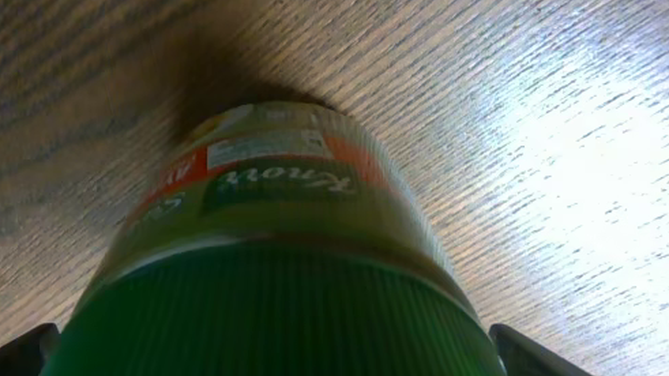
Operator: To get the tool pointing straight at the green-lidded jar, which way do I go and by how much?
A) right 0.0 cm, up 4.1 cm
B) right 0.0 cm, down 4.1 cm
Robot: A) right 0.0 cm, up 4.1 cm
